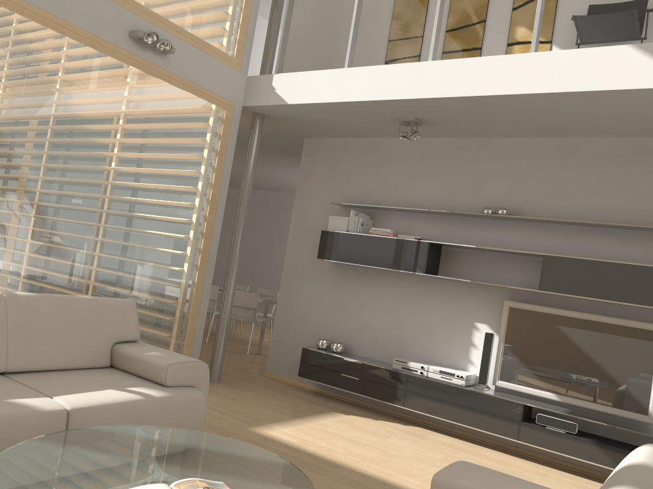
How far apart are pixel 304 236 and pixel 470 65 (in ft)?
8.97

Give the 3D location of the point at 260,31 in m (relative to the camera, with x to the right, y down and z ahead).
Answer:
(-1.13, -3.66, 9.95)

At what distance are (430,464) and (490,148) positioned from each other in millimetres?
2835

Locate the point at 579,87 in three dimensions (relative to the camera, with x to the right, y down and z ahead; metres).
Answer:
(1.70, -1.05, 3.88)

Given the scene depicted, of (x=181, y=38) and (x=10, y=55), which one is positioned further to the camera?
(x=181, y=38)

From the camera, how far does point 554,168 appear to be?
4975 millimetres

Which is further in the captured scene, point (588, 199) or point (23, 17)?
point (588, 199)

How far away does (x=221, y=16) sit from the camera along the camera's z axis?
530 cm

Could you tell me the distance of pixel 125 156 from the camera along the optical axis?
462cm

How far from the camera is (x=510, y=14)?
17.7 feet

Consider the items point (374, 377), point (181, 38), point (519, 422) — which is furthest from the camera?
point (374, 377)

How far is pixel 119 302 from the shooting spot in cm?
378

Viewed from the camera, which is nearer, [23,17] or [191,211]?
[23,17]

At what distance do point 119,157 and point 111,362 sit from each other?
5.69ft

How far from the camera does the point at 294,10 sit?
22.7ft

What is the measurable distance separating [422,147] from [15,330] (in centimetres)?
394

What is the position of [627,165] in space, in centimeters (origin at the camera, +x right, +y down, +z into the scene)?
(243, -64, 465)

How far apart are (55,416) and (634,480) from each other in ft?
7.76

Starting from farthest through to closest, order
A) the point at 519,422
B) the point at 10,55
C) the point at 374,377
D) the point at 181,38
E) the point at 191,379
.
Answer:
the point at 374,377
the point at 181,38
the point at 519,422
the point at 10,55
the point at 191,379

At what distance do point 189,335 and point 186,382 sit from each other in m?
1.94

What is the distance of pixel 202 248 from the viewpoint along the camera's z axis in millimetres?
5397

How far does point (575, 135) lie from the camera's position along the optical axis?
4860 millimetres

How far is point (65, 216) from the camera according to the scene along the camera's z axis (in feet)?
14.0
